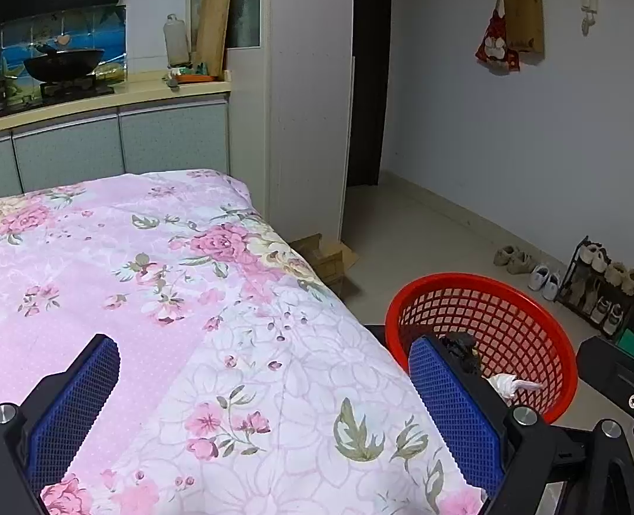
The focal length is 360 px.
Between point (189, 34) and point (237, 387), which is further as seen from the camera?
point (189, 34)

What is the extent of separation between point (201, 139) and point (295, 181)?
36.0cm

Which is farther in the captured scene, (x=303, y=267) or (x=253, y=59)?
(x=253, y=59)

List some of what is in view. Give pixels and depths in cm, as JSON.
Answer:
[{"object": "quilt", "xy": [85, 290], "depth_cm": 28.2}, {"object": "kitchen counter", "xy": [26, 120], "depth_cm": 76.4}, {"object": "basket", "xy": [496, 314], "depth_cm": 38.6}]

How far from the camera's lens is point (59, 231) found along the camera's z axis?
35.7 centimetres

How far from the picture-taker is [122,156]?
1.01 m

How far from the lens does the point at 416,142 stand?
224.7cm

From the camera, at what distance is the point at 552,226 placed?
63.90 inches

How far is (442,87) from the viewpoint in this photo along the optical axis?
191.9cm

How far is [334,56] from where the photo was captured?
982 millimetres

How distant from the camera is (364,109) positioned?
7.336ft

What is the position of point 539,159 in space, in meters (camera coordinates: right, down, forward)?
(1.179, -0.480, 1.586)

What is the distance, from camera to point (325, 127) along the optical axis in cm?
109.1

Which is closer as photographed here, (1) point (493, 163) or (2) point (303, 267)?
(2) point (303, 267)

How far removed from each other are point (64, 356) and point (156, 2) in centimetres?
165.0

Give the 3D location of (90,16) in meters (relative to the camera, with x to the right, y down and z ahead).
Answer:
(-0.931, -1.045, 1.071)

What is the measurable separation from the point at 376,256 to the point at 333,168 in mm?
628

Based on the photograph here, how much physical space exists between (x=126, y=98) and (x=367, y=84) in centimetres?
165.0
